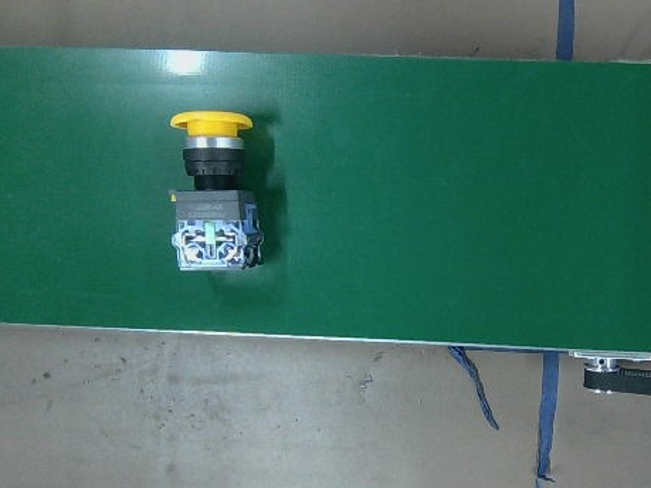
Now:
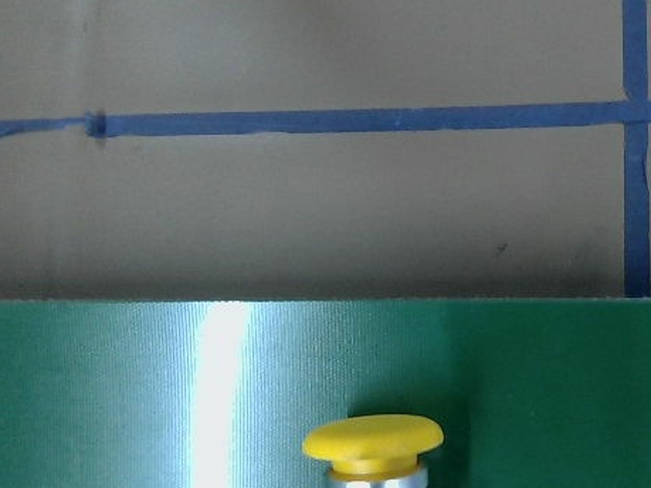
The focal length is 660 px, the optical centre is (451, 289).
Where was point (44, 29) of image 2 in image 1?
out of view
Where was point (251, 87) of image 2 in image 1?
out of view
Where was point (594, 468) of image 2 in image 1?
[521, 159]
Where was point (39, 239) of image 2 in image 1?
[154, 31]
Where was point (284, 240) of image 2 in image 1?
[328, 39]
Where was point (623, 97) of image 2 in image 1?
out of view
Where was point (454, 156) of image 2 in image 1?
out of view
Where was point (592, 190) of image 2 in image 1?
[537, 13]
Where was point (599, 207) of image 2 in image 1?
[541, 25]
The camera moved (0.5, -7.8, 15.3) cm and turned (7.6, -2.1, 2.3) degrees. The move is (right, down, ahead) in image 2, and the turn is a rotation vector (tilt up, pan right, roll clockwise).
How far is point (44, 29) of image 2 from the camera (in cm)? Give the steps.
Match in image 1: out of view, so can't triangulate
Depth by eye ≈ 30.4 cm
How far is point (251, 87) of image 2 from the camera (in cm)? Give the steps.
Match in image 1: out of view, so can't triangulate
Depth by eye ≈ 29.3 cm
